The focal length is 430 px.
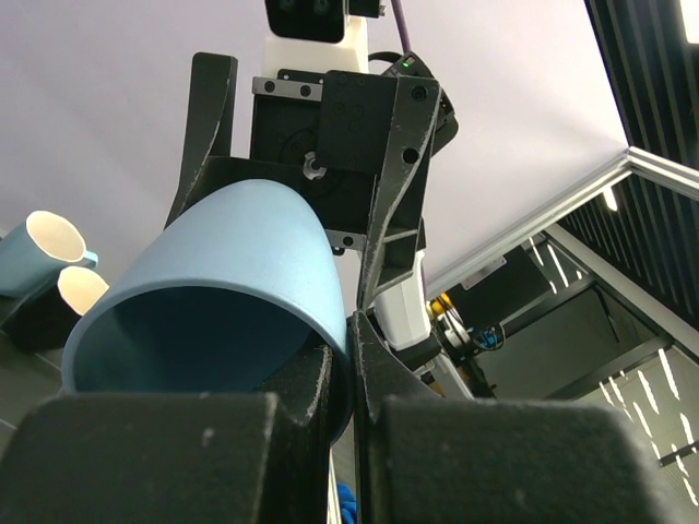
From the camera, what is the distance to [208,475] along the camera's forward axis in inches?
1.19

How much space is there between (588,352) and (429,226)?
4.741m

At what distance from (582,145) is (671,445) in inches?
170.01

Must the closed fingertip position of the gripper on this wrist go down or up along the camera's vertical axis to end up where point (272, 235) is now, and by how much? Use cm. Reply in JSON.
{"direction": "up", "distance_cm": 2.7}

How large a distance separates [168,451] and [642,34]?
12.078ft

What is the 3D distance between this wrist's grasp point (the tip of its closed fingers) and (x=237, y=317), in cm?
4.6

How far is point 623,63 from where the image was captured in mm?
3062

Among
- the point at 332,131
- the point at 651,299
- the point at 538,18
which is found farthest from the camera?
the point at 651,299

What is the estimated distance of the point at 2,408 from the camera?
496 mm

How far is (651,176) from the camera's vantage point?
2.553ft

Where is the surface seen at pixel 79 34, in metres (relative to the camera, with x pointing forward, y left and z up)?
(0.575, 0.368, 0.312)

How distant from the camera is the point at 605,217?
186.21 inches

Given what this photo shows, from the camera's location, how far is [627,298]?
462.9 centimetres

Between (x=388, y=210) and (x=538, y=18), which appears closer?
(x=388, y=210)

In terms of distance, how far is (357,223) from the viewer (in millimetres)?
254

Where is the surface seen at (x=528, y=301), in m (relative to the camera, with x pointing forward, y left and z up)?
(0.976, -0.406, -0.086)

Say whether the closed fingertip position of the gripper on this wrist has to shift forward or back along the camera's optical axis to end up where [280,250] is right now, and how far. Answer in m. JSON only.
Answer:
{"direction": "back", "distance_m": 0.031}

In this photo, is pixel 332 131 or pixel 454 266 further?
pixel 454 266

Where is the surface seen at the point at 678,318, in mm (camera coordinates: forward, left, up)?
(4235, -3281, -538)

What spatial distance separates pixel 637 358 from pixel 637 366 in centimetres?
8.4

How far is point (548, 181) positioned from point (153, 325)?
32.85 inches

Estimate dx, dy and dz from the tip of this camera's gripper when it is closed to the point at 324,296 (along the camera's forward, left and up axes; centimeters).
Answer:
(-3.3, 0.4, 1.0)

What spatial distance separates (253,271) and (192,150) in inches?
5.03

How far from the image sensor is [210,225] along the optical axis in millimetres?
124

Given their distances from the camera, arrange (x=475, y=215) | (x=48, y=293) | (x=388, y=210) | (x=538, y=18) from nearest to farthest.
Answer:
(x=388, y=210)
(x=48, y=293)
(x=538, y=18)
(x=475, y=215)

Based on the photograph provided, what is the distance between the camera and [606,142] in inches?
31.57

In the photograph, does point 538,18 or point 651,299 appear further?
point 651,299
